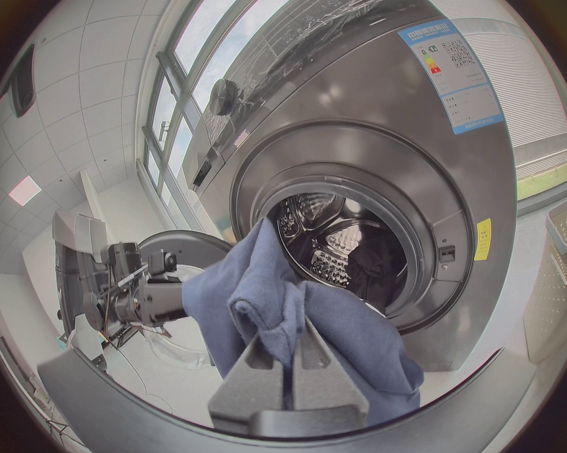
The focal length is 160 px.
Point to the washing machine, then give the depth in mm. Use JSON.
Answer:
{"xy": [366, 147], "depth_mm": 144}

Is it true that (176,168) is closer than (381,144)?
No

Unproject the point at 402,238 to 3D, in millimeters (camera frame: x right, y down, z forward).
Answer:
(147, 15, 164)

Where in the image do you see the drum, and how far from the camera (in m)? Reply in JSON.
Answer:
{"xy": [322, 237], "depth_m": 0.611}

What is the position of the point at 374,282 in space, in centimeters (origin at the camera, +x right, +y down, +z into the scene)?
(19.9, 12.4, 30.1)

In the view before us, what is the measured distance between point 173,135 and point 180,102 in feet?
2.237

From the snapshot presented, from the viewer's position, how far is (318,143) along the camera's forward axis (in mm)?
173

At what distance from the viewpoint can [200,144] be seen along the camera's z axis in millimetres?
279

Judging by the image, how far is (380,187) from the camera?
15.9 cm

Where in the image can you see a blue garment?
(355, 350)

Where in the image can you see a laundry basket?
(551, 285)

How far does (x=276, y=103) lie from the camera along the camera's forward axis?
161mm

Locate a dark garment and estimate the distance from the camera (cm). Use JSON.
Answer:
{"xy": [380, 266], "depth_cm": 32.4}

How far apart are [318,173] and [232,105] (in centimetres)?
16.3

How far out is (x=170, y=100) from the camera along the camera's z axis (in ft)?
4.318

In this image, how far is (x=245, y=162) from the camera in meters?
0.245

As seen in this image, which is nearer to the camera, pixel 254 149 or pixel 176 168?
pixel 254 149

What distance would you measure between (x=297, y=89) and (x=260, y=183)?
0.517 ft

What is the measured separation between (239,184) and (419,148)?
28.0 centimetres

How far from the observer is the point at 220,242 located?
0.361 metres

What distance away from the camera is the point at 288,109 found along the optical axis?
160 mm

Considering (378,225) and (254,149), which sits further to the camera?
(378,225)
